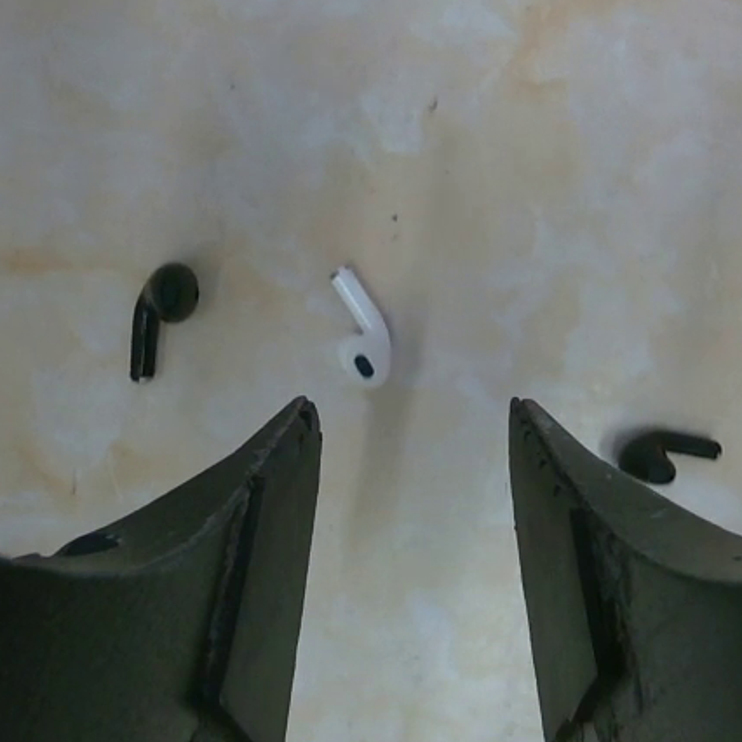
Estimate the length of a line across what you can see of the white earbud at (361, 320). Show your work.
Actual span ≈ 3.0 cm
Opposite edges: (357, 279), (369, 387)
Apparent span = √((369 - 357)² + (387 - 279)²) = 109 px
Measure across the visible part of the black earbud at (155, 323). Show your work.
Actual span ≈ 3.2 cm
Opposite edges: (131, 373), (185, 264)
Apparent span = √((185 - 131)² + (373 - 264)²) = 122 px
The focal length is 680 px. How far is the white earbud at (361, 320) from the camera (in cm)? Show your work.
Distance = focal length × actual span / apparent span = 680 × 3.0 / 109 = 18.7 cm
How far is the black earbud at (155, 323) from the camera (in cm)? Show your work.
Distance = focal length × actual span / apparent span = 680 × 3.2 / 122 = 17.8 cm
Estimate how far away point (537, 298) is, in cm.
19.2
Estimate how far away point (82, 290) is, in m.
0.177
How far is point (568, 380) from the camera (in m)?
0.195
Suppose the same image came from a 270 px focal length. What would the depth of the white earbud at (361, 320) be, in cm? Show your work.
Distance = focal length × actual span / apparent span = 270 × 3.0 / 109 = 7.4 cm
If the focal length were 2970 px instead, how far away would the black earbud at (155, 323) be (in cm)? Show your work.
Distance = focal length × actual span / apparent span = 2970 × 3.2 / 122 = 77.9 cm
